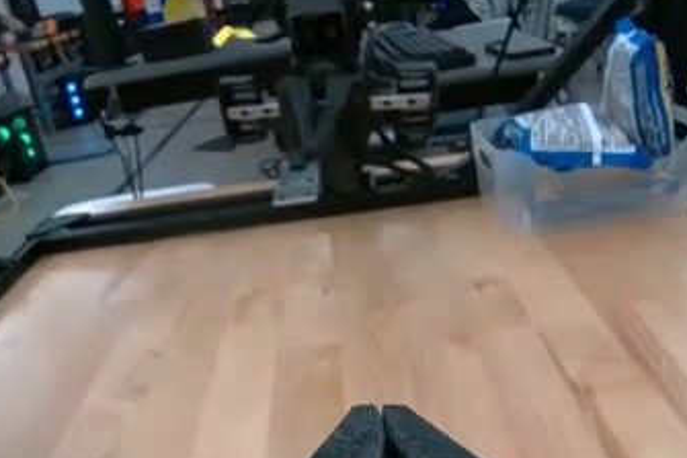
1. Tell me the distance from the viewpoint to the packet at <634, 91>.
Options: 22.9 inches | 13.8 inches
22.9 inches
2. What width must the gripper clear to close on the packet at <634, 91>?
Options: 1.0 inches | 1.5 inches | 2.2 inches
2.2 inches
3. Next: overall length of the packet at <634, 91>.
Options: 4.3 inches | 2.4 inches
4.3 inches
